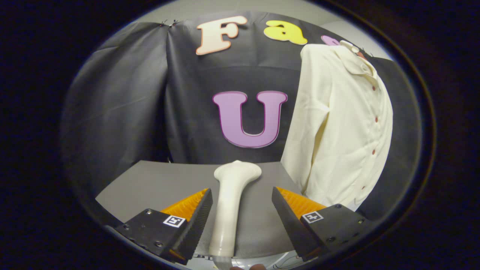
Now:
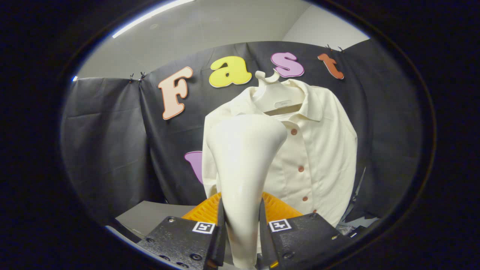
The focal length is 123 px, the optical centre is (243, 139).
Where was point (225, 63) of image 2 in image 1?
[282, 25]
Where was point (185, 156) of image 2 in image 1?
[215, 97]
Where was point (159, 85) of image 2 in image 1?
[198, 26]
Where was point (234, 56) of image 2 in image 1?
[290, 23]
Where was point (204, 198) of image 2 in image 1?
[223, 158]
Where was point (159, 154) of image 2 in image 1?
[176, 94]
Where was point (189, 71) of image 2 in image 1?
[242, 19]
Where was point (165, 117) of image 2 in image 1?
[199, 52]
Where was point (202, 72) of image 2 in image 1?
[255, 24]
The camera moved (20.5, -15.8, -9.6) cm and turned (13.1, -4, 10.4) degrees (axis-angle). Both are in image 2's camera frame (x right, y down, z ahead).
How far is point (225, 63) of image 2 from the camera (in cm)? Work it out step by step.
Same point in image 1: (282, 25)
Lens distortion: too large to triangulate
Depth: about 54.6 cm
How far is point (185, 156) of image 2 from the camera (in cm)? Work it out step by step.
Same point in image 1: (215, 97)
Lens distortion: too large to triangulate
Depth: about 61.0 cm
